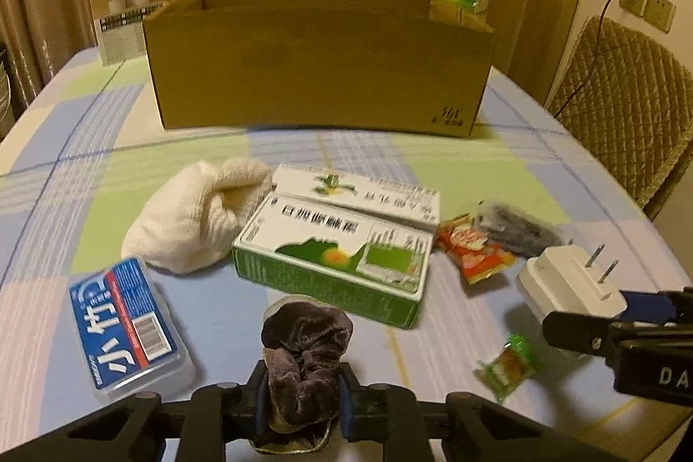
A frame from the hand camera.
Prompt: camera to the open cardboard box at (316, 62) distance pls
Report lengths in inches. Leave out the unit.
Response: 11.8

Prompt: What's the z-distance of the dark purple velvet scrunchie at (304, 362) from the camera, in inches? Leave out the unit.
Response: 5.3

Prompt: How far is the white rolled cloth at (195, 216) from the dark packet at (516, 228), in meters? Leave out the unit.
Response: 0.226

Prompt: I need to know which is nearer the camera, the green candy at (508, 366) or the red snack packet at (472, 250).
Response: green candy

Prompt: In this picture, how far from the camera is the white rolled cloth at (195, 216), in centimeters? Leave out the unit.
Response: 21.1

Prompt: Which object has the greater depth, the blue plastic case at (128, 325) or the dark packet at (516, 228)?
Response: dark packet

